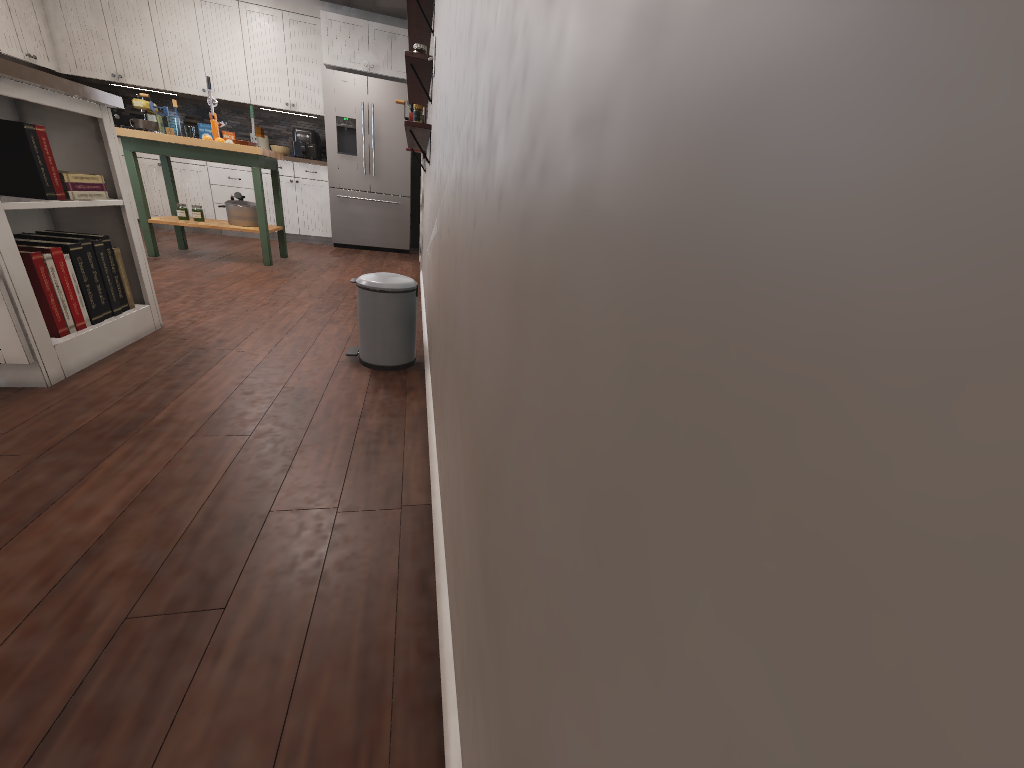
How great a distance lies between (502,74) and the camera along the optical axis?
320 mm

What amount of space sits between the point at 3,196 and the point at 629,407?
6.915 feet

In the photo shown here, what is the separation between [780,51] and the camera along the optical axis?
0.246ft

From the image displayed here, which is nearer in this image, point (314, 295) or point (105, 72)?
point (314, 295)

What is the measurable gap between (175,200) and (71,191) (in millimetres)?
2654

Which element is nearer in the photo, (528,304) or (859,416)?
(859,416)

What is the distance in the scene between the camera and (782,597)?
73 mm

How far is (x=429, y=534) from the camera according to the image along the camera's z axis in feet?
3.042

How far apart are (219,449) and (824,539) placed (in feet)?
4.505

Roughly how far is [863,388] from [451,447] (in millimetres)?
646

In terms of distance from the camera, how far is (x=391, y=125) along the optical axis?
4.419 m

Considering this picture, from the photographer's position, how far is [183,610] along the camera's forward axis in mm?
705

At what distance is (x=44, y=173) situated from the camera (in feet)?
4.305

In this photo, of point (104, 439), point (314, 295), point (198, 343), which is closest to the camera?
point (104, 439)

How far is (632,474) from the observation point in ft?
0.402

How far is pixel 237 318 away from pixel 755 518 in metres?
2.566

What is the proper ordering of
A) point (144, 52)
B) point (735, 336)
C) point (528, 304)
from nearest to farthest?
point (735, 336)
point (528, 304)
point (144, 52)

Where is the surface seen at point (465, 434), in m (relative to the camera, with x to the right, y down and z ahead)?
(-0.058, 0.063, 0.505)

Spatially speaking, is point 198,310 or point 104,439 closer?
point 104,439

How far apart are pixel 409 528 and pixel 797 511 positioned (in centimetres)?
96.6

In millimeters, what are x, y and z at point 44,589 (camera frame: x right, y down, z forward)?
(-826, 363, 710)

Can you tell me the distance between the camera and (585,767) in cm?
15.1

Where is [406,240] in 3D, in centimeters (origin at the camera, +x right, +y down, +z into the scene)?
(-129.6, -176.3, 493.8)
